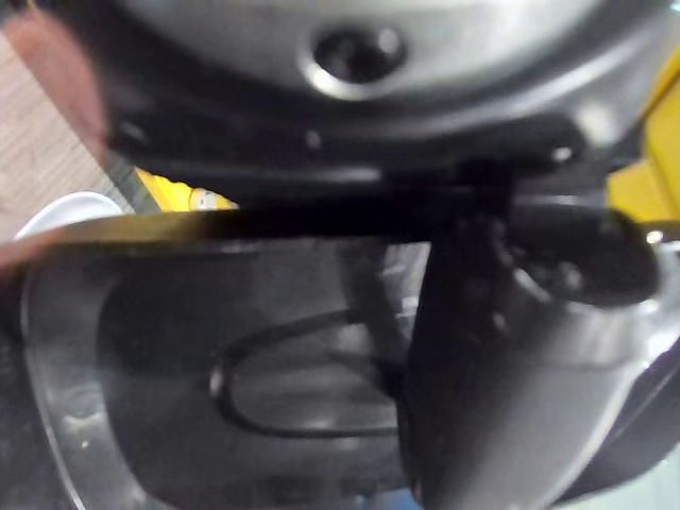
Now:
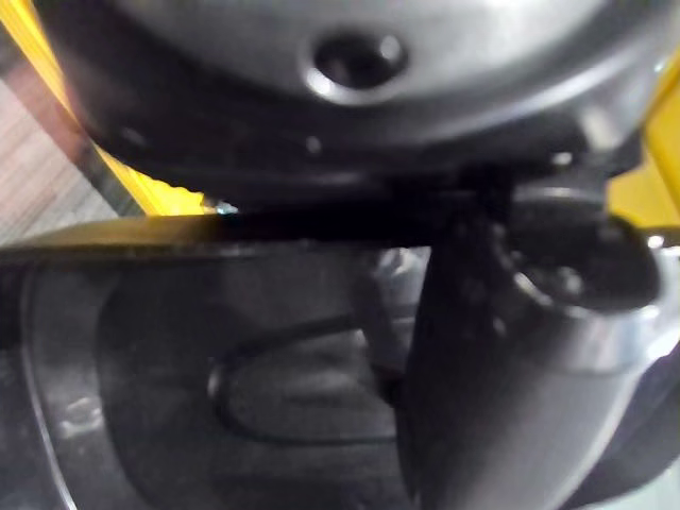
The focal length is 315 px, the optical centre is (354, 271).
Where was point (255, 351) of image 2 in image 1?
moved
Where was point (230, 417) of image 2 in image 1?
moved
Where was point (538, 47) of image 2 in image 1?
moved
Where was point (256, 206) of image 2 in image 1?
on the gripper
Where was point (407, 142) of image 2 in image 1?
moved
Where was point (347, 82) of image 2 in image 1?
moved
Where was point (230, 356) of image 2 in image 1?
moved
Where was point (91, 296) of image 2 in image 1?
moved
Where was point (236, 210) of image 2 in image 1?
on the gripper
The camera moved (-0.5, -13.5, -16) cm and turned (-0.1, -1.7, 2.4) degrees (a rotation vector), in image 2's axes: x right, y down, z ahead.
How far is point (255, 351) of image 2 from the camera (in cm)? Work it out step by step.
Same point in image 1: it moved, so can't triangulate
Depth by eye ≈ 10.4 cm
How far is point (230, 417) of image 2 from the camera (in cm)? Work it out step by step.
Same point in image 1: it moved, so can't triangulate
Depth by eye ≈ 11.3 cm
